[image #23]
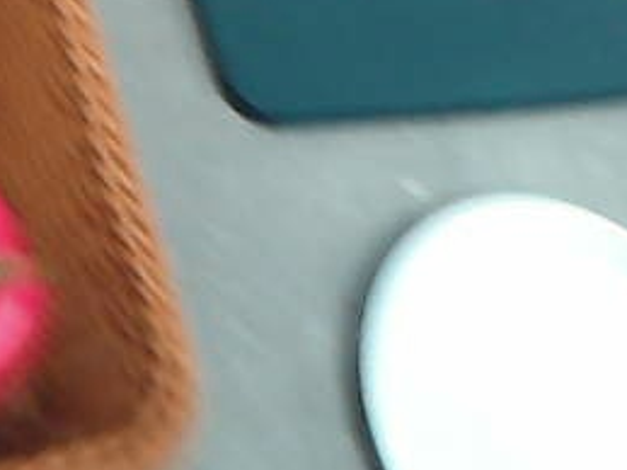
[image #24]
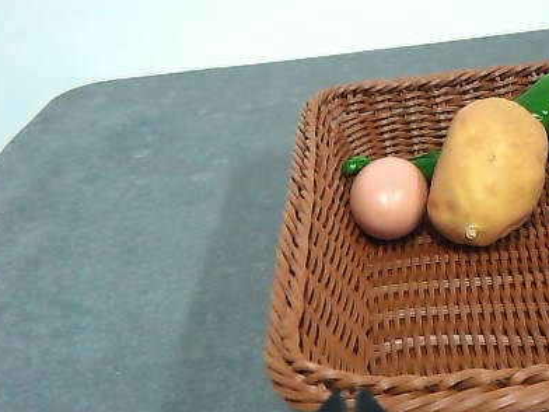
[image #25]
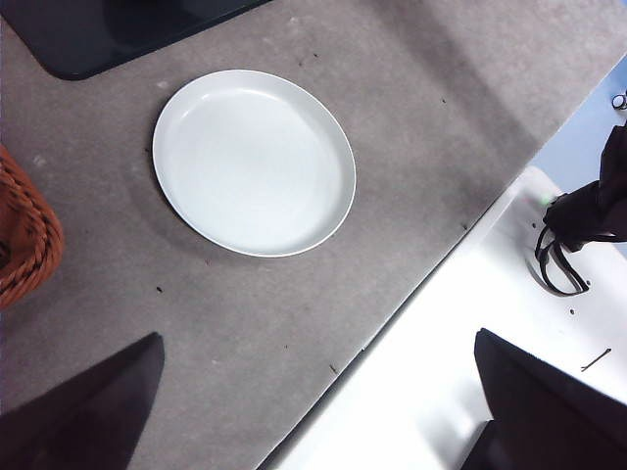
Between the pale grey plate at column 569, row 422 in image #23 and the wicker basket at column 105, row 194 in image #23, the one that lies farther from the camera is the pale grey plate.
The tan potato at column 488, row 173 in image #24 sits 30cm from the camera.
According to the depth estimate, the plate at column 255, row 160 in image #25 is 42cm from the camera.
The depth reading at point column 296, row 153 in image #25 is 44cm.
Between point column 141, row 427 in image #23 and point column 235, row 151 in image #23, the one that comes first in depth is point column 141, row 427 in image #23.
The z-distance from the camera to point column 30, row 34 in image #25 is 37cm.
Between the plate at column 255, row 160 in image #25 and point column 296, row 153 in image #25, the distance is 4cm.
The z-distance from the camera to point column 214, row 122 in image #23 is 45cm.
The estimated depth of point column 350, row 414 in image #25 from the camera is 38cm.
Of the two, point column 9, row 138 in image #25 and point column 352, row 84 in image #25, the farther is point column 352, row 84 in image #25.
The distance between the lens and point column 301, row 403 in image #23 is 40cm.
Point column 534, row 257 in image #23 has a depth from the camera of 47cm.
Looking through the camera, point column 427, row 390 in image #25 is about 41cm away.
